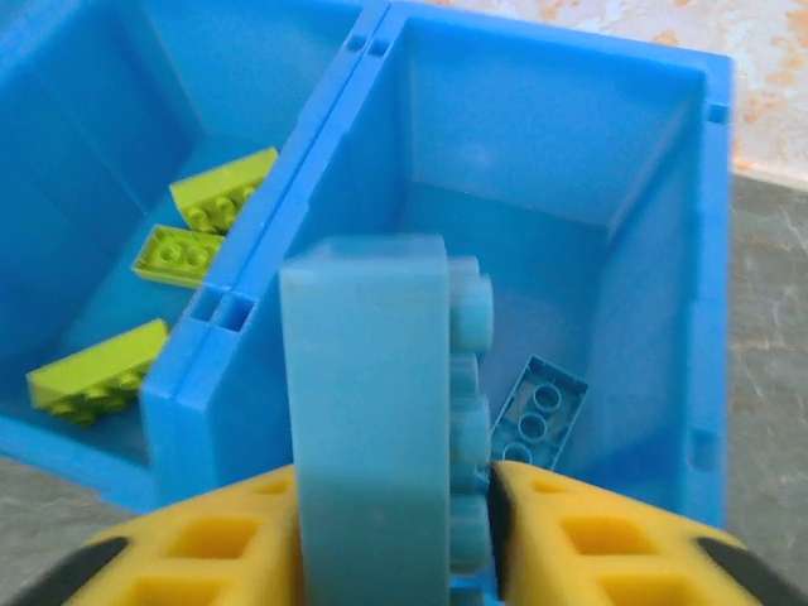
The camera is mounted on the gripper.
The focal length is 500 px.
* **Gripper-view vertical move to the light blue lego at (368, 380):** Up.
* **the light blue lego at (368, 380) sideways correction:** 5 millimetres to the left.
